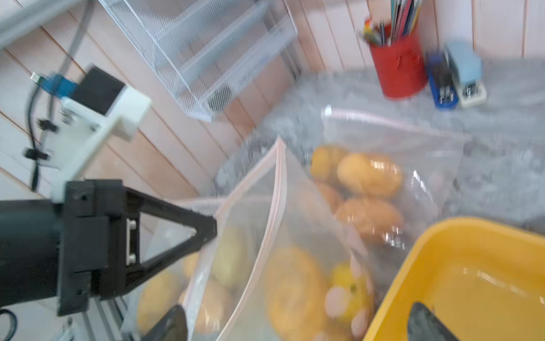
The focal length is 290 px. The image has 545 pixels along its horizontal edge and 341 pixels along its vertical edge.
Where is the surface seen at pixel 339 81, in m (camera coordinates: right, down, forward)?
(0.181, -0.225, 0.746)

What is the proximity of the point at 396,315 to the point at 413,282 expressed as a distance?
0.036 meters

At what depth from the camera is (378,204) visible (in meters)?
0.375

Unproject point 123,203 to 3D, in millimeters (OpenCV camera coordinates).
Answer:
(-91, 19, 188)

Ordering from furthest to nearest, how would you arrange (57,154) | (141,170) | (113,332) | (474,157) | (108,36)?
1. (141,170)
2. (108,36)
3. (113,332)
4. (474,157)
5. (57,154)

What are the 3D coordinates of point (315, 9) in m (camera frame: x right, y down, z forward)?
(0.115, -0.393, 0.724)

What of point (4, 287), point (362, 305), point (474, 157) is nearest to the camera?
point (4, 287)

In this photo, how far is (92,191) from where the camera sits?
0.179 metres

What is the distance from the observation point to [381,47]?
508 mm

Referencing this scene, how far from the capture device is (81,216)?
0.174 m

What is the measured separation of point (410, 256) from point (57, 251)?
0.289 meters

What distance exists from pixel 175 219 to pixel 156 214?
1.4cm

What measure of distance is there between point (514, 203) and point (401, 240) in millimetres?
143

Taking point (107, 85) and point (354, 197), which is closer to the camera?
point (107, 85)

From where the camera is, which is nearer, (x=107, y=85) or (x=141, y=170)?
(x=107, y=85)

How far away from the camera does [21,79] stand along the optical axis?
543 mm

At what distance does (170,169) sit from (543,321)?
2.356ft

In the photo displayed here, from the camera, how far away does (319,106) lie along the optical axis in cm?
71.4

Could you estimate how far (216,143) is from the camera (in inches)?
31.68

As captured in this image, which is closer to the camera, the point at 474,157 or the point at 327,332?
the point at 327,332

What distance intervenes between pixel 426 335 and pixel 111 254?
17.5 centimetres

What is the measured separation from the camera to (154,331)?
0.085 meters

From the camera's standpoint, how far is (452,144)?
43.0 cm
